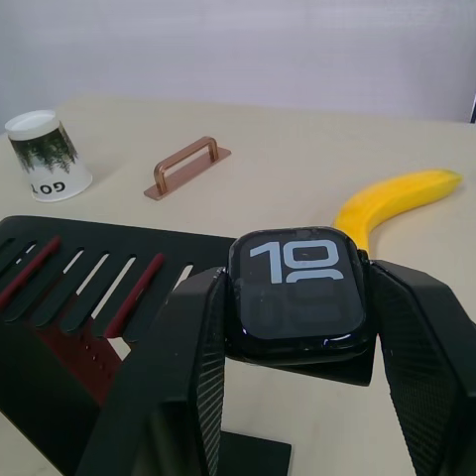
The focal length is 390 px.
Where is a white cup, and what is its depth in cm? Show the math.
Position in the image: (47, 153)
Edges: (26, 113), (68, 198)
Apparent size = √((68 - 26)² + (198 - 113)²) = 95 px
Actual size ≈ 11.1 cm
Distance = focal length × actual size / apparent size = 390 × 11.1 / 95 = 45.6 cm
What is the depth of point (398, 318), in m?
0.080
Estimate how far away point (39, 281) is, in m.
0.125
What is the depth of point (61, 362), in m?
0.141
